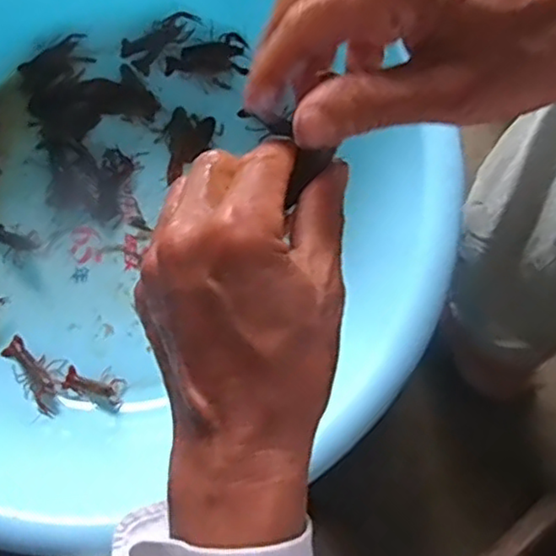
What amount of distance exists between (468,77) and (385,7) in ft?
0.128

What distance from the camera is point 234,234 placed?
236 mm

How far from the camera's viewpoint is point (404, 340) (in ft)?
1.683

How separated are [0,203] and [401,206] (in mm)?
426

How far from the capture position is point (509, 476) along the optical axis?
707 mm

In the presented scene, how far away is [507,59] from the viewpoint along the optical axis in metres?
0.233

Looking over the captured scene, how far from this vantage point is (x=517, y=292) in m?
0.560

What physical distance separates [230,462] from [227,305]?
5.6 centimetres

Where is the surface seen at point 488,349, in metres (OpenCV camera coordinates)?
(0.184, 0.060, 0.634)

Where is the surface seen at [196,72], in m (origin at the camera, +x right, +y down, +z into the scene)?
(-0.094, -0.233, 0.710)

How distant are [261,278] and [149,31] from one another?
0.553 meters

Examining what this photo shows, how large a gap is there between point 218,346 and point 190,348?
0.014 m

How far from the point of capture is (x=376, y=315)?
511mm

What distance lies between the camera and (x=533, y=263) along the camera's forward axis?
0.522 metres

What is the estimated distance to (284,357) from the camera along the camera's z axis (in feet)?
0.784

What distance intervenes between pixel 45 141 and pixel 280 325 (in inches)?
21.13

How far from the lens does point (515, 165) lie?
52.4 centimetres

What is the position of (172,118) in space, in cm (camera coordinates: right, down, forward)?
(-11.8, -17.8, 69.6)
